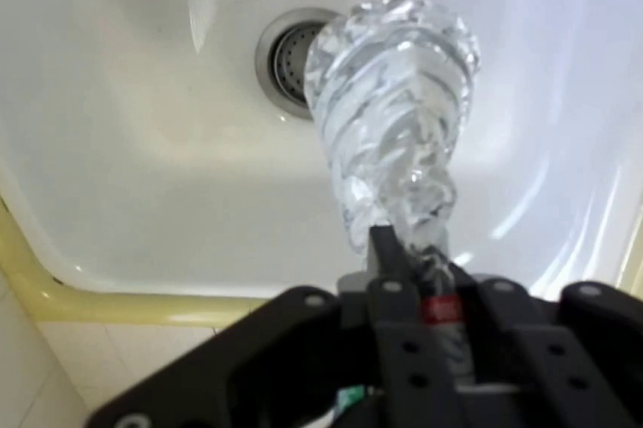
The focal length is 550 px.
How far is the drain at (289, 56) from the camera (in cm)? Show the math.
Real span ≈ 9.7 cm
Edges: (278, 105), (301, 9)
Span in the image = √((301 - 278)² + (105 - 9)²) = 99 px
Depth = focal length · real span / span in the image = 550 · 9.7 / 99 = 53.9 cm
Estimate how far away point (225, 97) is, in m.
0.548
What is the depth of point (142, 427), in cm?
8.4
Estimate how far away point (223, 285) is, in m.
0.494
